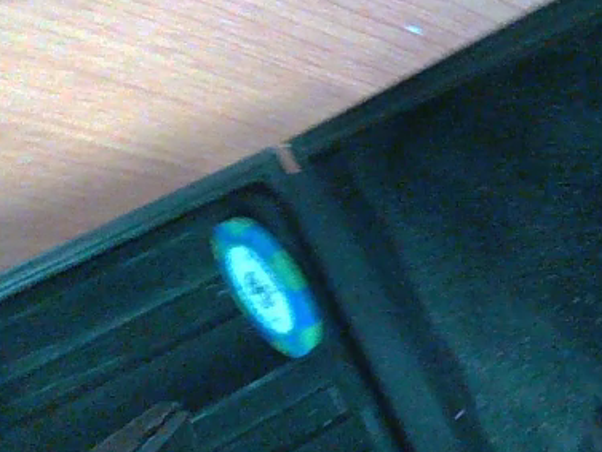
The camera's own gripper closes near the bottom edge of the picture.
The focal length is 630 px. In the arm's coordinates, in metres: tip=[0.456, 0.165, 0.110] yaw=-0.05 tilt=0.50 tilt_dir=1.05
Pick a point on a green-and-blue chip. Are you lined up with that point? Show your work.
Green-and-blue chip: at (262, 273)
Where the gripper would land: (327, 344)
Offset right in the image ≈ -0.016 m
Offset up in the image ≈ 0.018 m
Image right, in the arm's axes = (cos(yaw), sin(yaw)) = (cos(-0.05), sin(-0.05)) = (0.999, -0.050)
Image up, in the arm's axes = (-sin(yaw), cos(yaw)) = (0.050, 0.999)
Move = offset right × image right + offset up × image up = -0.016 × (0.999, -0.050) + 0.018 × (0.050, 0.999) = (-0.015, 0.019) m
New position = tip + move = (0.456, 0.165) + (-0.015, 0.019) = (0.441, 0.184) m
Length of the move = √((-0.015)² + 0.019²) = 0.024 m
Lined up (within 0.02 m)? 0.024 ≥ 0.02, so no
